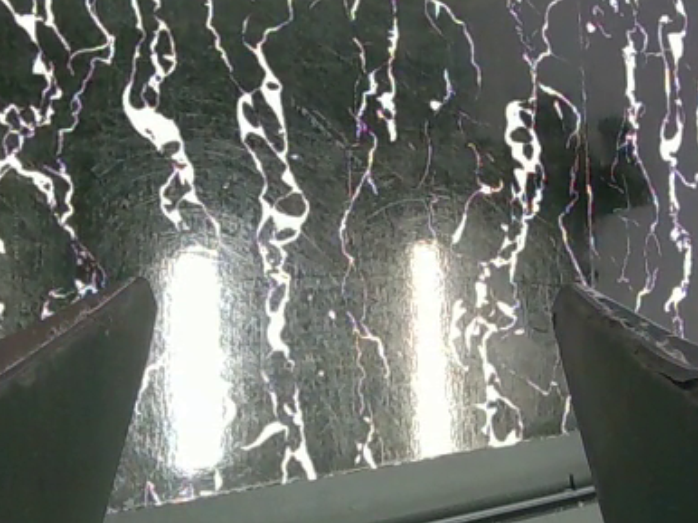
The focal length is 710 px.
From the viewpoint of this photo, the spot at pixel (x=26, y=71) is 12.2 inches away.
From the viewpoint of this photo, the spot at pixel (x=228, y=409) is 13.6 inches away.
From the viewpoint of this photo, the spot at pixel (x=326, y=435) is 14.5 inches away.
From the viewpoint of this photo, the spot at pixel (x=612, y=140) is 17.9 inches away.
From the viewpoint of this photo, the spot at pixel (x=476, y=516) is 16.0 inches away.
From the viewpoint of this photo, the spot at pixel (x=114, y=328) is 5.0 inches away.
The spot at pixel (x=424, y=344) sits 15.4 inches from the camera.
The estimated distance from the spot at pixel (x=326, y=435) to the spot at pixel (x=476, y=516) is 4.2 inches.
